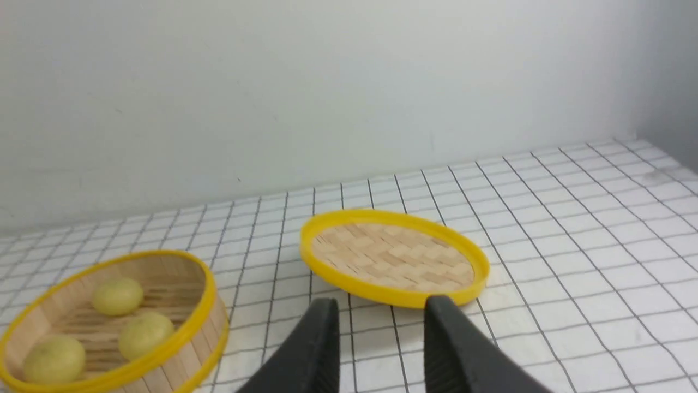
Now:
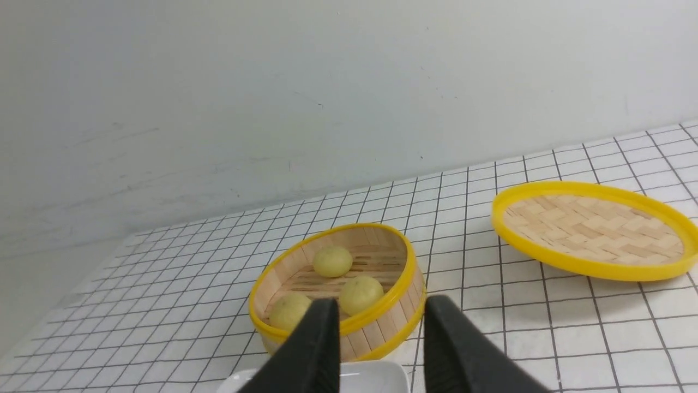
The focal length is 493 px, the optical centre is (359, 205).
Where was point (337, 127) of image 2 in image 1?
[141, 142]
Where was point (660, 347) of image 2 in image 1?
hidden
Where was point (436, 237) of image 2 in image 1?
[247, 266]
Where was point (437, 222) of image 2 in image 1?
[249, 251]
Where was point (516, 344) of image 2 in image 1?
hidden
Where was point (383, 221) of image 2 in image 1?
[189, 249]
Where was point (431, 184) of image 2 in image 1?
[248, 210]
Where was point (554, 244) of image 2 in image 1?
[360, 273]
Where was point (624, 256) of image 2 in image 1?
[422, 284]
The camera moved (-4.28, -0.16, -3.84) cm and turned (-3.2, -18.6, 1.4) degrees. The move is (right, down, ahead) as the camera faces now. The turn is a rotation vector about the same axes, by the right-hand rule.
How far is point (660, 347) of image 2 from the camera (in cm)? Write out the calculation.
Same point in image 1: hidden, so can't triangulate
Depth by eye ≈ 45.9 cm
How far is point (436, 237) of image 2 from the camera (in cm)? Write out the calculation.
Same point in image 1: (247, 266)
Lens distortion: small
Corrected for the turn = (247, 266) rotated by (3.2, 18.6, -1.4) degrees = (410, 238)
Shift in x = 410 - 436 = -26 px
Pixels from centre = 410 - 359 = 51 px
Depth = (focal length * move right - pixels from centre * move ahead) / shift = (493 * (-4.28) - 51 * (-3.84)) / (-26) = (-2110.04 - (-195.84)) / (-26) = -1914.2 / (-26) = 73.6 cm
